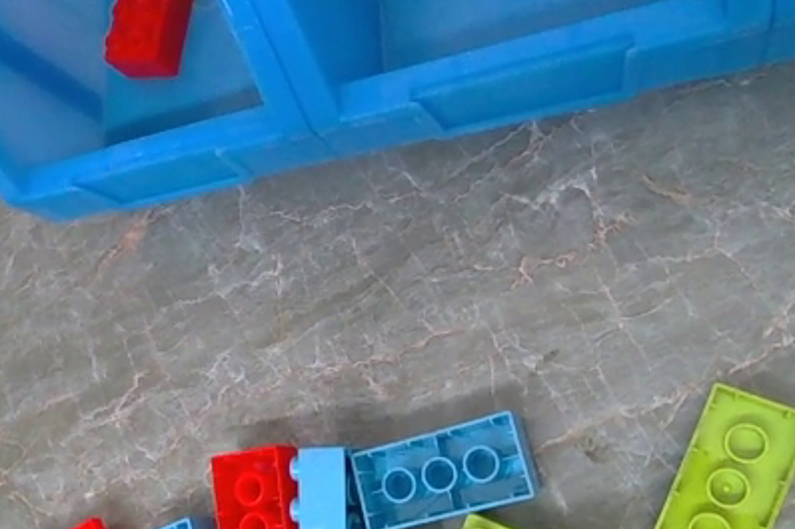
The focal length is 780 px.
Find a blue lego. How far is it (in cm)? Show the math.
Position in the image: (472, 468)
Opposite edges: (434, 432), (454, 514)
Size in the image = √((454 - 434)² + (514 - 432)²) = 84 px
Actual size ≈ 3.1 cm
Distance from the camera = focal length × actual size / size in the image = 780 × 3.1 / 84 = 28.8 cm
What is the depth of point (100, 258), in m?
0.40
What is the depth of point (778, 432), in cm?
25.6
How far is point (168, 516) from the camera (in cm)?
35.8
